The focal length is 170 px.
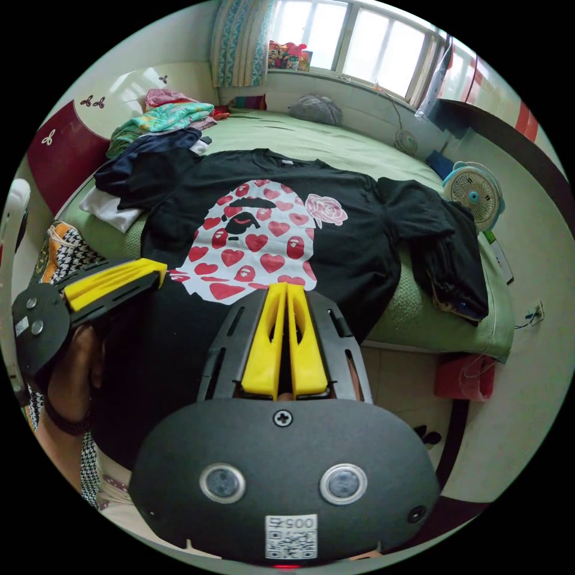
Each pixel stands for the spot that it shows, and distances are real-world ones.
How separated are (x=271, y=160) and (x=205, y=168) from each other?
0.189 m

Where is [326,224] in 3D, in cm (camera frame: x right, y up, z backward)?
(7.1, 13.1, -30.6)

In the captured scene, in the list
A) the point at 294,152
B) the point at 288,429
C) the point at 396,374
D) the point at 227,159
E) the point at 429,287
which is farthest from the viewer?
the point at 396,374

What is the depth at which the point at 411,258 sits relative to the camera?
29.1cm

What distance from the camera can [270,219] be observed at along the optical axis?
0.294 metres

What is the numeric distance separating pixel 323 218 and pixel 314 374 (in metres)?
0.314

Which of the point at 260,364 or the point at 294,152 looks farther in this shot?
the point at 294,152

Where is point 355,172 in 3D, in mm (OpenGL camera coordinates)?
(198, 357, -404)

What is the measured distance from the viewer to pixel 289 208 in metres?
0.316

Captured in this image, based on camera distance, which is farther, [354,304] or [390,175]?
[390,175]

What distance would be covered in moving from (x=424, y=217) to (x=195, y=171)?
22.18 inches

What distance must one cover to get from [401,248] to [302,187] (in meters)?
0.264

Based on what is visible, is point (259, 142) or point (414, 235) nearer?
point (414, 235)

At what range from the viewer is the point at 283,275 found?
0.254m

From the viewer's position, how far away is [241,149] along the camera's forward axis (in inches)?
16.45

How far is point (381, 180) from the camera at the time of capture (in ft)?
1.152

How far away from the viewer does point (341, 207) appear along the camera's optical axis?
13.33 inches

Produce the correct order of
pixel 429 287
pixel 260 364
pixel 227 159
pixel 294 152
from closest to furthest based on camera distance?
pixel 260 364, pixel 429 287, pixel 227 159, pixel 294 152

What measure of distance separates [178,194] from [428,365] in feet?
4.132

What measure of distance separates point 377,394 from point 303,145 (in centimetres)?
106.6

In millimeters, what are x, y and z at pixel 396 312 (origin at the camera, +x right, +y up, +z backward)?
(199, -39, -271)

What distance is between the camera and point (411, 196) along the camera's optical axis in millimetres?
300

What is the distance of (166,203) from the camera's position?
0.293m
